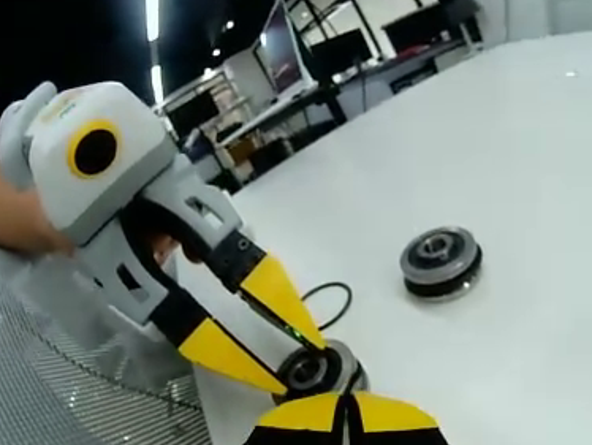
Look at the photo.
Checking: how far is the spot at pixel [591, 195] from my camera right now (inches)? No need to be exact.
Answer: 6
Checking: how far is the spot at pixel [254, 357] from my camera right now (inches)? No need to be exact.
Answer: 5
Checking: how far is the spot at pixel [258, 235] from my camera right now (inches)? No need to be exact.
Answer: 15
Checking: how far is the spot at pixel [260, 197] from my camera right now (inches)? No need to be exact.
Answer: 21
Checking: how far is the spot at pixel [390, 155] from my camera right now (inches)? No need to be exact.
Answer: 15
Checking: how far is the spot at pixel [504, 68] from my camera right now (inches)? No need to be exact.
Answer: 21
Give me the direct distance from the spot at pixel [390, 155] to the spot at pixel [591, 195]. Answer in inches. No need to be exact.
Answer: 10
